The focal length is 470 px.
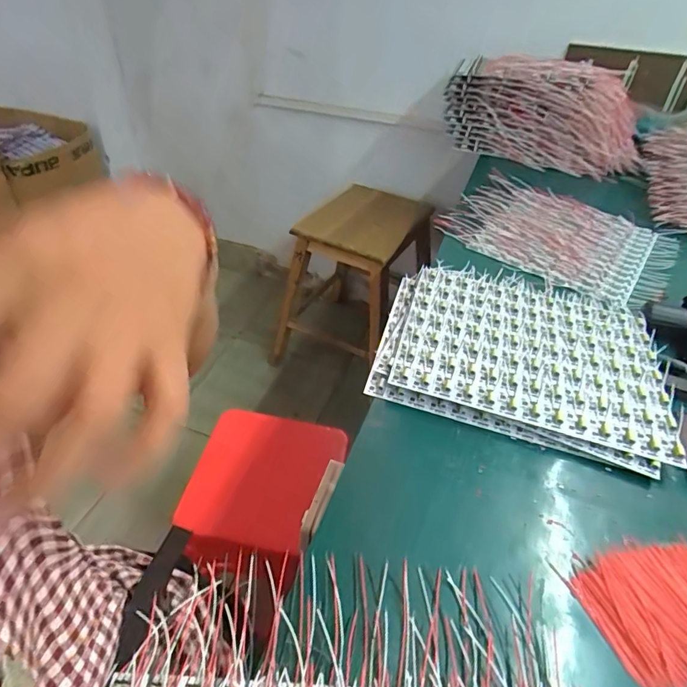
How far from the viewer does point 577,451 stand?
18.66 inches

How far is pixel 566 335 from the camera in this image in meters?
0.578

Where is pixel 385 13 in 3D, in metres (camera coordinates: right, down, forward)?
(0.073, -0.575, 0.810)

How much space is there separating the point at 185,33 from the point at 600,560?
1.616 metres

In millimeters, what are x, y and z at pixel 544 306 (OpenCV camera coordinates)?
(261, -48, 618)

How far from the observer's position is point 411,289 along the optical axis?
2.139 ft

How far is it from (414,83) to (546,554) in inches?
39.56

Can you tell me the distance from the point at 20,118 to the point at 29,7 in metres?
0.390

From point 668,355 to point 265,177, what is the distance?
1.565 m

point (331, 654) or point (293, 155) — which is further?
point (293, 155)

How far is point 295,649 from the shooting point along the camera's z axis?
31.7cm

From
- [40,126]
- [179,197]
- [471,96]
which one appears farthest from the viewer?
[40,126]

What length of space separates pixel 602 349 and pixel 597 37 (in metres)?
0.824

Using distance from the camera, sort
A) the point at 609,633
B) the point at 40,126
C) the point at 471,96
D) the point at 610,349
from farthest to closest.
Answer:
the point at 40,126, the point at 471,96, the point at 610,349, the point at 609,633

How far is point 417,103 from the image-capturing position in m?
1.152

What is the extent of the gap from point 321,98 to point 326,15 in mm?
302

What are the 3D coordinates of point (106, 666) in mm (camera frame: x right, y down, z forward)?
(-140, 191, 280)

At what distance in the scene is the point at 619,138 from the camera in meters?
0.950

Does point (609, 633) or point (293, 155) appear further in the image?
point (293, 155)

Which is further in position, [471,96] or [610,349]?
[471,96]

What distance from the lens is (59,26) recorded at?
4.823 feet

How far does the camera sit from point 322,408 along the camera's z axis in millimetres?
1284

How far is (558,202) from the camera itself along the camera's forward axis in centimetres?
86.6
